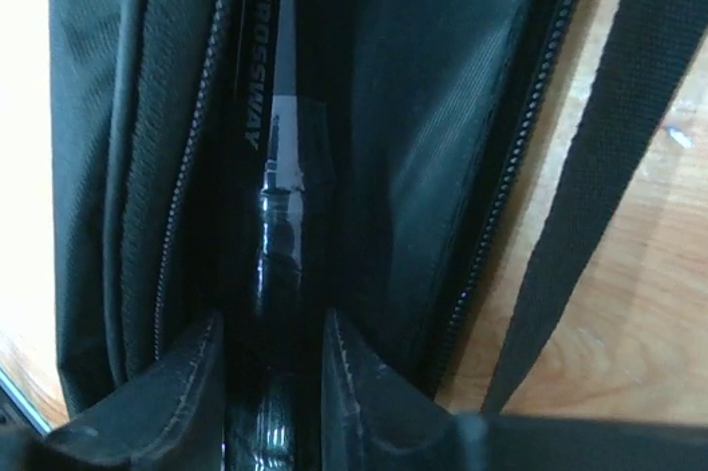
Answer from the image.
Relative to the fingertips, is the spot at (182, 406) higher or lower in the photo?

Lower.

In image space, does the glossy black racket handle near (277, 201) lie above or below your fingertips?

Above.

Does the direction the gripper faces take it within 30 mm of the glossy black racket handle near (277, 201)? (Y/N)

N.

